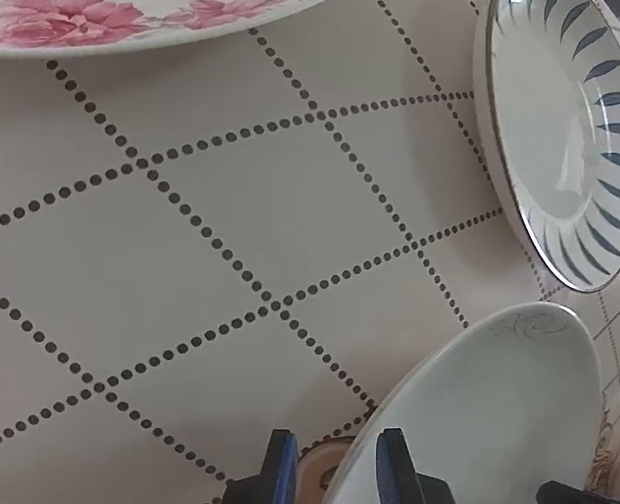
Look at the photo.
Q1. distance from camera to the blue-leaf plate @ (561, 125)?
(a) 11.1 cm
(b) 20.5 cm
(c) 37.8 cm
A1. (b)

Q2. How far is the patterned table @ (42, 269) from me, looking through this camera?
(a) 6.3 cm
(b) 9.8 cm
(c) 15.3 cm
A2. (b)

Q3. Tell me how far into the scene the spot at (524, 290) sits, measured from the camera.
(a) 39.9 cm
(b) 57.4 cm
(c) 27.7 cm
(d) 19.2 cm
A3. (d)

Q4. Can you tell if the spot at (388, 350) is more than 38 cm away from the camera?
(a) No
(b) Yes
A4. (a)

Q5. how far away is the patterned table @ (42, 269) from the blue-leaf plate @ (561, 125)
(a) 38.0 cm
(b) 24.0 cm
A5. (b)

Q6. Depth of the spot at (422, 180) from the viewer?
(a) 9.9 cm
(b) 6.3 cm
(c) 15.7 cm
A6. (c)

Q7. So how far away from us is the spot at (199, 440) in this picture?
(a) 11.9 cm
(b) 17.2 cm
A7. (a)

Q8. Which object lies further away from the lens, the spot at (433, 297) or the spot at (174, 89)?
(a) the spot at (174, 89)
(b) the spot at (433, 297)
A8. (b)

